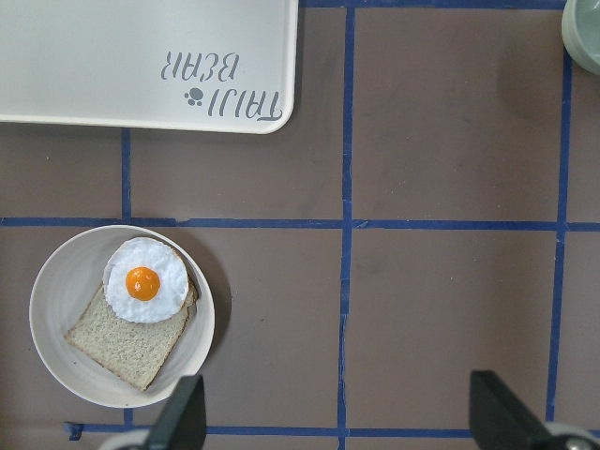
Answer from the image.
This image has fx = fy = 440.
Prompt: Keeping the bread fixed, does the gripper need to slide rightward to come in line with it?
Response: No.

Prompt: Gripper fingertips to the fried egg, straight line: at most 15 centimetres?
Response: No.

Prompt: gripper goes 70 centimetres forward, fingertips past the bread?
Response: Yes.

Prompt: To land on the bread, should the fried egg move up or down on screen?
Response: Down.

